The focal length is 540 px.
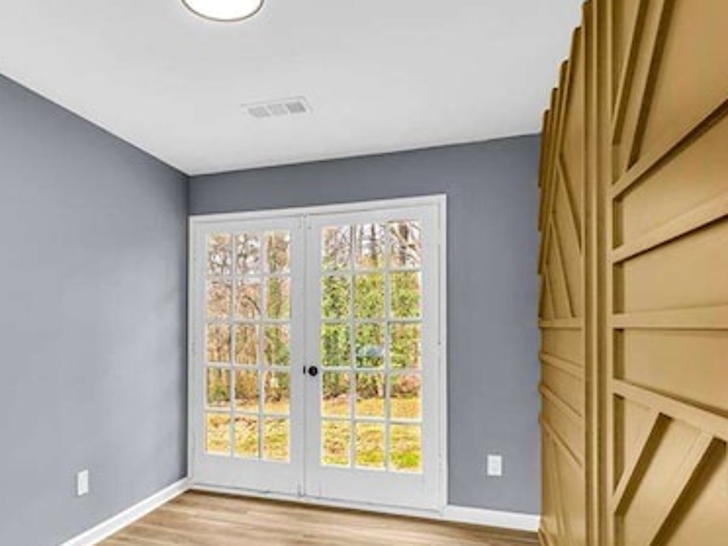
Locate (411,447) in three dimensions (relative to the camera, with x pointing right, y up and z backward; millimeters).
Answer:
(302, -1213, -3719)

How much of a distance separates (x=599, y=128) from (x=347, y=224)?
2.14 m

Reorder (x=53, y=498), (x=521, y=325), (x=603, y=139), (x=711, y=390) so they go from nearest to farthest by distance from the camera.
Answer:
(x=711, y=390) → (x=603, y=139) → (x=53, y=498) → (x=521, y=325)

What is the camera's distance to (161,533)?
307 centimetres

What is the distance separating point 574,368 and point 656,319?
0.97 metres

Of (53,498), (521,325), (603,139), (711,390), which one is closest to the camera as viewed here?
(711,390)

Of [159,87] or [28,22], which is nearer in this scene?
[28,22]

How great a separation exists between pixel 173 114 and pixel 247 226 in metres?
1.22

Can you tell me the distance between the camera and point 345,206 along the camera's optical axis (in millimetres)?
3953

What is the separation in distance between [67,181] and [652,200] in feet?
9.05

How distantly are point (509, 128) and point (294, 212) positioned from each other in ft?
5.01

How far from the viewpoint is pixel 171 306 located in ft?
12.8

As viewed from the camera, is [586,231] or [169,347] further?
[169,347]

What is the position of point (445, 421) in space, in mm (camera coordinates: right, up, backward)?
(513, -1011, -3673)

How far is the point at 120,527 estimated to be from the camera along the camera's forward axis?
308 centimetres

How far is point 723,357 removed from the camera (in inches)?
45.5

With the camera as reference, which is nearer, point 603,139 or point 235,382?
point 603,139

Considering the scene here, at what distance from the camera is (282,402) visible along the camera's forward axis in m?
3.92

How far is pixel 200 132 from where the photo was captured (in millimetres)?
3356

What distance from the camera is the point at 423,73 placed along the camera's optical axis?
2.81 meters

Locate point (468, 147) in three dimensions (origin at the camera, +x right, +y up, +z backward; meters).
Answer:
(0.65, 0.82, -3.85)

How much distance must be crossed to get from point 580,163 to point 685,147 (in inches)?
41.3

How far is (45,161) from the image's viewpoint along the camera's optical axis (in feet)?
8.81
